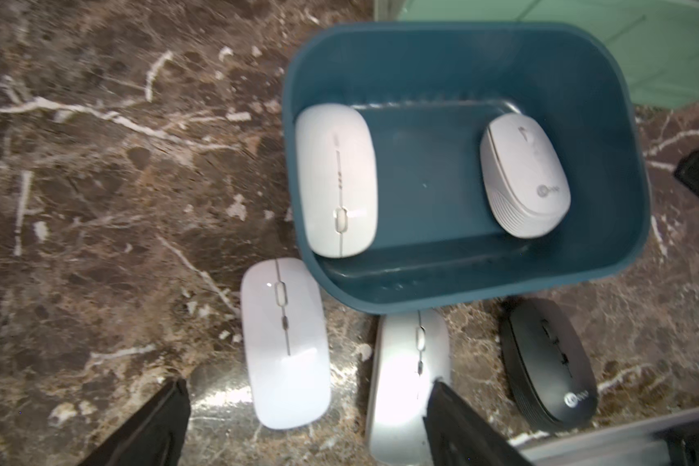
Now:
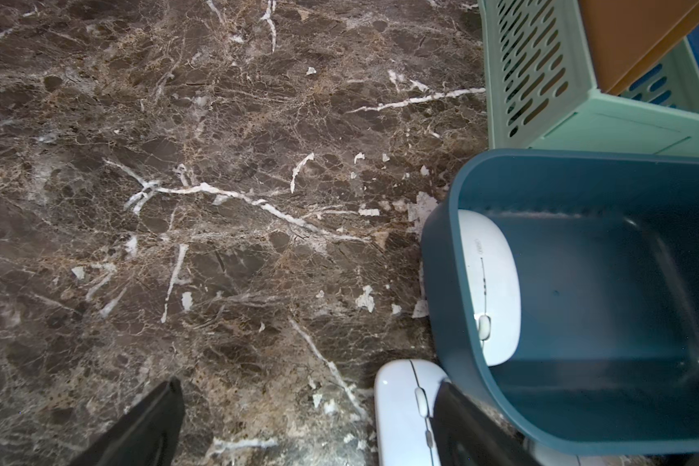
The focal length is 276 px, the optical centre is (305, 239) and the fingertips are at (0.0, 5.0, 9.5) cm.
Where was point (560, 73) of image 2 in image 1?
out of view
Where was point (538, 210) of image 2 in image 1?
[415, 98]
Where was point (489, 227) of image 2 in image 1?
[353, 119]
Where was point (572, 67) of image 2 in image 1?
out of view
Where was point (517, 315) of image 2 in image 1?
[374, 205]
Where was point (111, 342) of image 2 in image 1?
out of view
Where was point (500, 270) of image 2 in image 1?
[358, 162]
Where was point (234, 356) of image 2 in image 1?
[102, 279]
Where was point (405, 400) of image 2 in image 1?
[265, 294]
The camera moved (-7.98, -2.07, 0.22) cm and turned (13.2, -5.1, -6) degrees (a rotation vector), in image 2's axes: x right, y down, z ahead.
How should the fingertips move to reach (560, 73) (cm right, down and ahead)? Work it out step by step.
In image 1: out of view, so can't triangulate
Depth by eye ≈ 20.1 cm
Right of the camera ≈ 18.7 cm
Down from the camera ≈ -11.4 cm
Offset = (right, down, depth) - fingertips = (18.7, -11.4, 20.1) - (0.0, 5.0, 9.5) = (18.7, -16.4, 10.6) cm
Between the fingers? no
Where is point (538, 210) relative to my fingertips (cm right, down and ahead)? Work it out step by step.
In image 1: (415, 98)
Lens distortion: small
Corrected for the turn = (415, 98) rotated by (-13.2, 5.1, 6) degrees = (445, 179)
Parallax in x = 445 - 538 = -93 px
Pixels from centre = 445 - 305 = 140 px
Depth = (focal length * move right - pixels from centre * move ahead) / parallax = (276 * (-7.98) - 140 * 0.22) / (-93) = (-2202.48 - 30.8) / (-93) = -2233.28 / (-93) = 24.0 cm
Right of the camera = (x - centre x) * depth / focal length = (538 - 305) * 24.0 / 276 = 20.3 cm
Down from the camera = (y - centre y) * depth / focal length = (210 - 239) * 24.0 / 276 = -2.5 cm
Offset = (right, down, depth) - fingertips = (20.3, -2.5, 24.0) - (0.0, 5.0, 9.5) = (20.3, -7.5, 14.5) cm
Between the fingers? no
